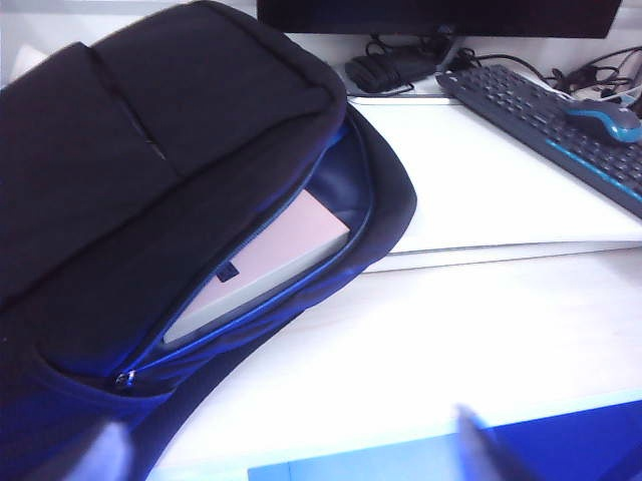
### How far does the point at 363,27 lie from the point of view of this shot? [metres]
0.654

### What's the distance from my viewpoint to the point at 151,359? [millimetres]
281

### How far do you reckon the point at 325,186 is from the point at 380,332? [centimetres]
14.5

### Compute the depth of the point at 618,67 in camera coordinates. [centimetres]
84.9

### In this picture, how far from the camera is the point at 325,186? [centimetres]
41.9

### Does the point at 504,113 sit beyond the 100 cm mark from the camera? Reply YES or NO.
NO.

